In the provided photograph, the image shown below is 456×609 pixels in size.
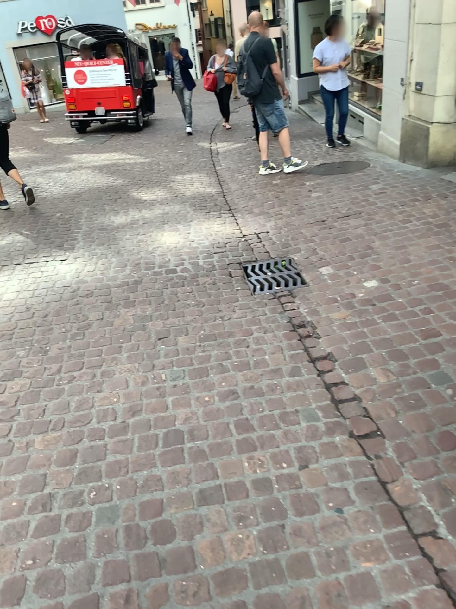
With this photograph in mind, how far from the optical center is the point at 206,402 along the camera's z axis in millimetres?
2262

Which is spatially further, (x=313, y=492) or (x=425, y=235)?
(x=425, y=235)

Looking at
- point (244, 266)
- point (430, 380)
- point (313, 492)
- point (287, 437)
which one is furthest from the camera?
point (244, 266)

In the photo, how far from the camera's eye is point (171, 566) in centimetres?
156

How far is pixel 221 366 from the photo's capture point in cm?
250

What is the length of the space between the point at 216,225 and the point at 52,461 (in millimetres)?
2797

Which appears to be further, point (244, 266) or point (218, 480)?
point (244, 266)

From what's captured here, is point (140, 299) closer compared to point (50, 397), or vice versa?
point (50, 397)

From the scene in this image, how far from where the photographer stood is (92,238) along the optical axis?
430cm

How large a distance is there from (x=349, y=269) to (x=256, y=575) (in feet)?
7.28

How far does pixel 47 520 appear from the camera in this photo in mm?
1730

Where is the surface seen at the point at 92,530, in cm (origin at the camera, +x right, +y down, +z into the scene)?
(-45, 78, 169)

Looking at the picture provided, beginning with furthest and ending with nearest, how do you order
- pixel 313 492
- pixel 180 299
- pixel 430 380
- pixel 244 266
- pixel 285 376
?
pixel 244 266
pixel 180 299
pixel 285 376
pixel 430 380
pixel 313 492

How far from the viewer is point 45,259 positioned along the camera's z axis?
3.93m

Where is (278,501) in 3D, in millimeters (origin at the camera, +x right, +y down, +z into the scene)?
(177, 707, 1750)

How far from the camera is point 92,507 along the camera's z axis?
5.81 ft

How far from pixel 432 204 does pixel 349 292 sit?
1642mm

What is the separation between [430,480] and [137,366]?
1422 mm

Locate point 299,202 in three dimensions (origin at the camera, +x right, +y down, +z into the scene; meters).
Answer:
(0.68, -0.89, 4.72)

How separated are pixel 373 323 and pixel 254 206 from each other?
233cm

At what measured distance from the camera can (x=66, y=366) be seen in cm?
256

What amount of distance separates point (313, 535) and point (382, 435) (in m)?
0.54

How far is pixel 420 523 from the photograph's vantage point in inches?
64.6
